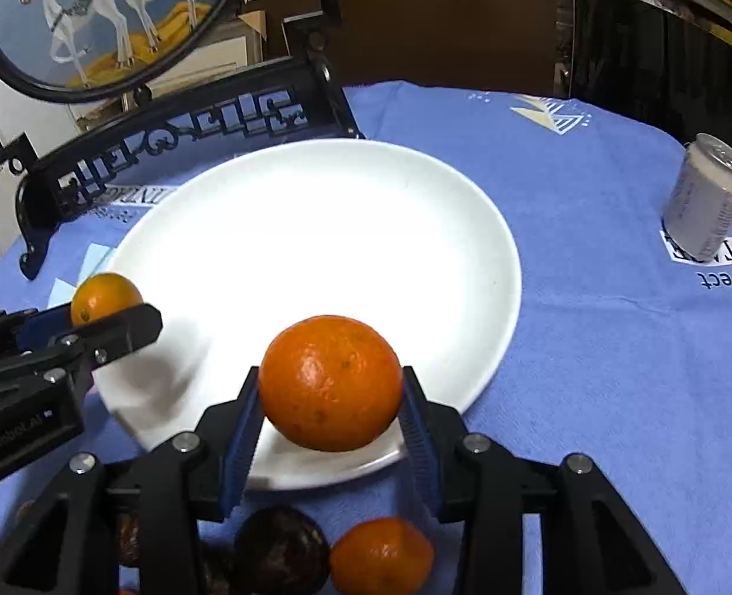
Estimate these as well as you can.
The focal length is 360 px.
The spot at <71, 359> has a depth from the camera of 81 mm.
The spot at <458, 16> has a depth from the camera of 692 mm.
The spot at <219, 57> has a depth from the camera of 856 mm.
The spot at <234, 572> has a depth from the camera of 106 mm.
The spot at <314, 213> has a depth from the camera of 255 mm.
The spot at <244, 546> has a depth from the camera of 111 mm.
